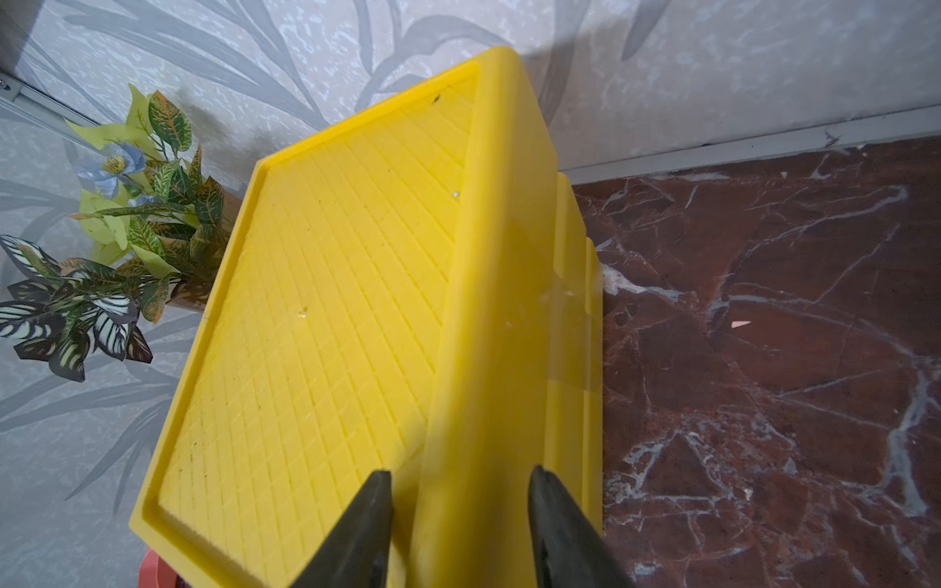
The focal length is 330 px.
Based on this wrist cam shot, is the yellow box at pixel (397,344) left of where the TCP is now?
yes

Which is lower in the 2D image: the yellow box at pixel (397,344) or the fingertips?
the fingertips

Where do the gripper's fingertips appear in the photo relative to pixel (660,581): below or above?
above

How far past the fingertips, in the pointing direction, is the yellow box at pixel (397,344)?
0.041 metres

